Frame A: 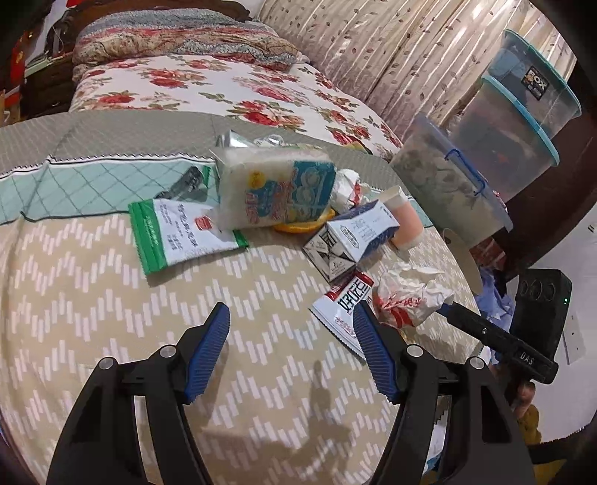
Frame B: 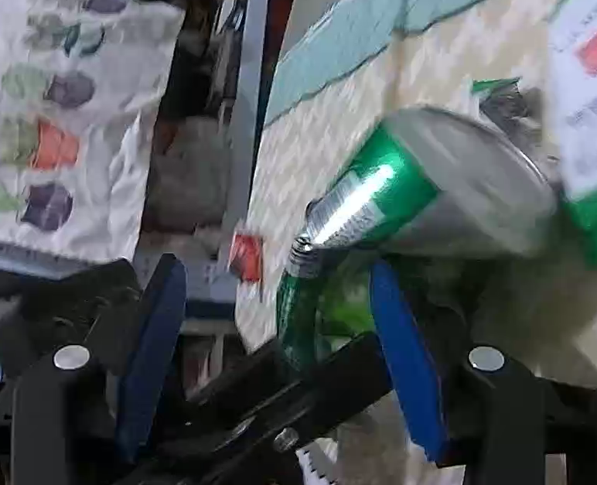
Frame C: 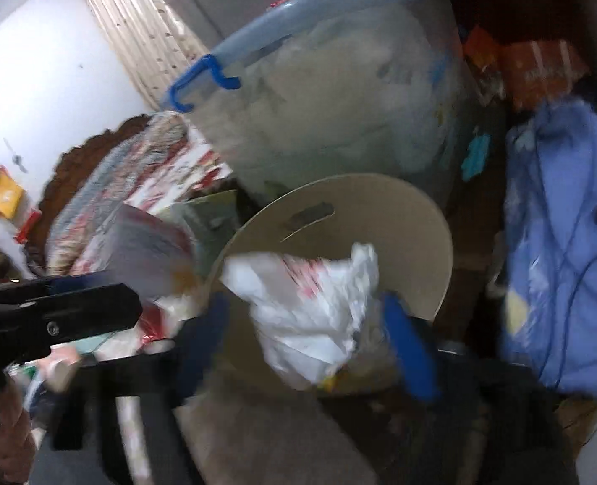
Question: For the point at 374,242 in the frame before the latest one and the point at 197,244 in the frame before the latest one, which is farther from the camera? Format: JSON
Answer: {"value": "point at 197,244 in the frame before the latest one"}

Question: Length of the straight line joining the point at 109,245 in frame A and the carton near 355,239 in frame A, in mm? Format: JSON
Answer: {"value_mm": 211}

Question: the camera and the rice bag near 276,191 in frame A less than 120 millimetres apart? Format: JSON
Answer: {"value": false}

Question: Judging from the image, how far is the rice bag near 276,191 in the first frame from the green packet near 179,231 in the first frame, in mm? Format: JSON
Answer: {"value_mm": 84}

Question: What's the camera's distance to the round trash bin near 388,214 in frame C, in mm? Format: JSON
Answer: {"value_mm": 243}

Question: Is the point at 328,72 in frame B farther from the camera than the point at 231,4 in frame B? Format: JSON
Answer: {"value": false}

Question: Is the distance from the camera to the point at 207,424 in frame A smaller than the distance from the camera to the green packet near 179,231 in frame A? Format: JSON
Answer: {"value": true}

